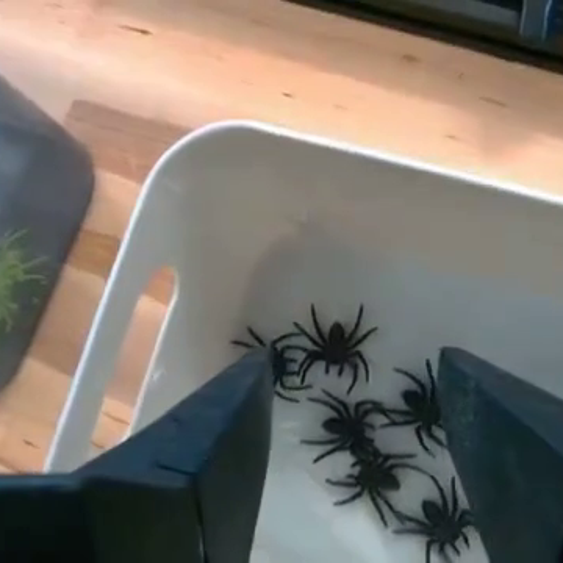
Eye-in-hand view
Give the two-axis move, ignoring depth, that centers the gripper on the white rectangular plastic bin at column 194, row 204.
A: left: 0.045 metres, up: 0.026 metres
B: right: 0.045 metres, down: 0.026 metres
C: left: 0.045 metres, down: 0.026 metres
D: right: 0.045 metres, up: 0.026 metres
=> A
Please estimate how far the white bin black spiders at column 337, row 344 lies ahead of the gripper tips along its pointing axis.
A: 0.038 metres
B: 0.149 metres
C: 0.076 metres
=> C
left/right distance from the fingertips to the white bin black spiders at column 337, row 344
=> Left: 0.002 metres
